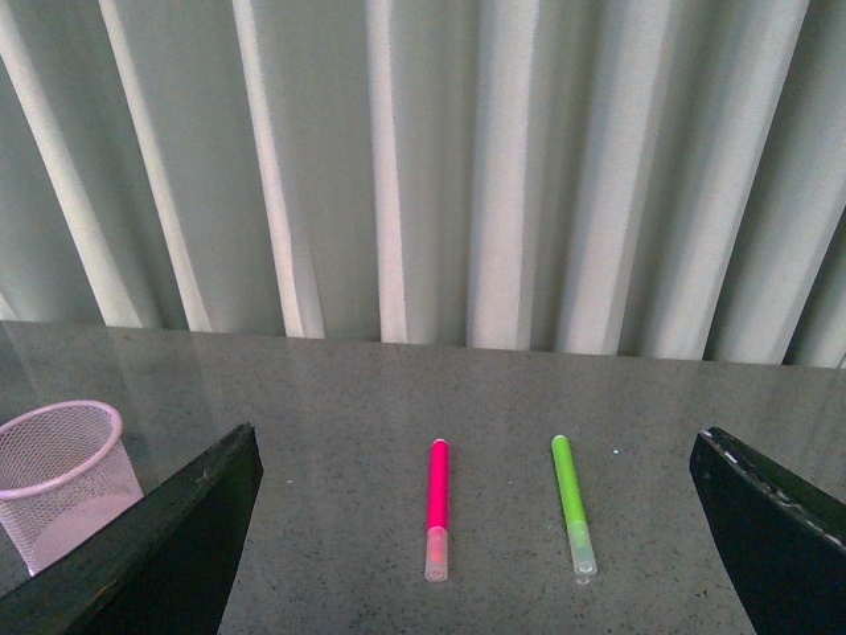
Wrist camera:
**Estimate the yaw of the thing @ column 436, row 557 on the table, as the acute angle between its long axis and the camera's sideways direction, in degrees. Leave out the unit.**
88

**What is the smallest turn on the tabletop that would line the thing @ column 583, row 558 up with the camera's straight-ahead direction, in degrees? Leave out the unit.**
4

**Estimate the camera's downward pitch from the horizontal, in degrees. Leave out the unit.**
28

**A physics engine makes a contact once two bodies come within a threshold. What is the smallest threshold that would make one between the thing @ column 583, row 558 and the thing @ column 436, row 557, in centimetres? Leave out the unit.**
9.0

